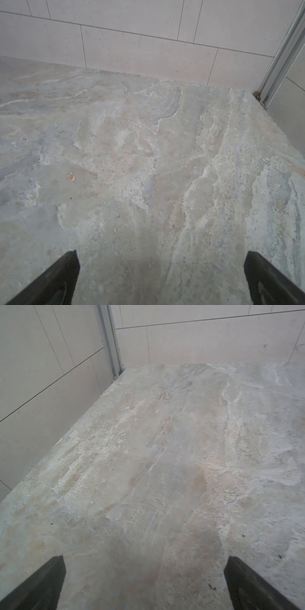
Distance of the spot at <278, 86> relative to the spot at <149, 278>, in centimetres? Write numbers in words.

fifty-one centimetres

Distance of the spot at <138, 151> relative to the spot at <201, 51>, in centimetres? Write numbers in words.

thirty-one centimetres

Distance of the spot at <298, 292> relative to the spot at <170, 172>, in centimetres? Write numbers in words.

seventeen centimetres

